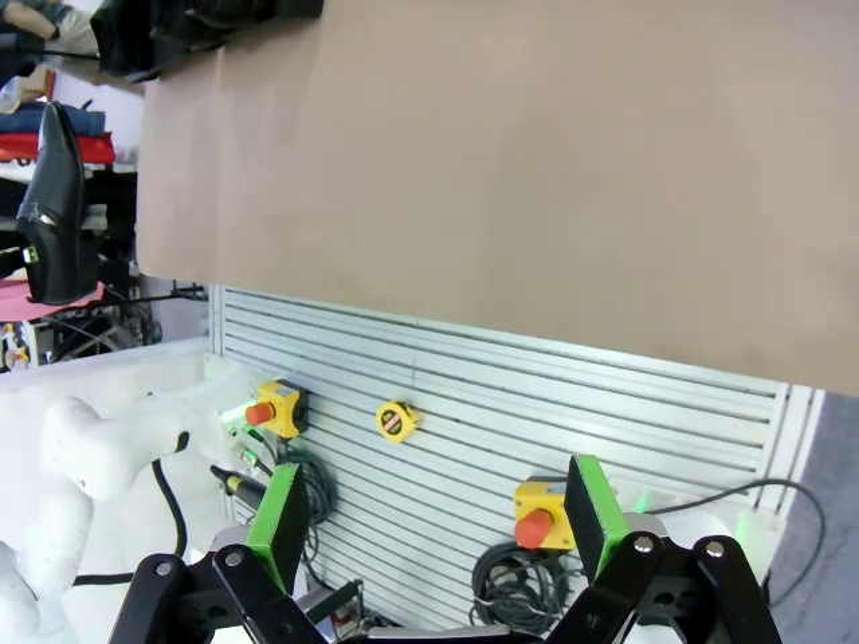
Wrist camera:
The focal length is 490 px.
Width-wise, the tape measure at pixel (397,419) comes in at 5.9 cm.
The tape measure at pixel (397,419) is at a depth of 70.1 cm.
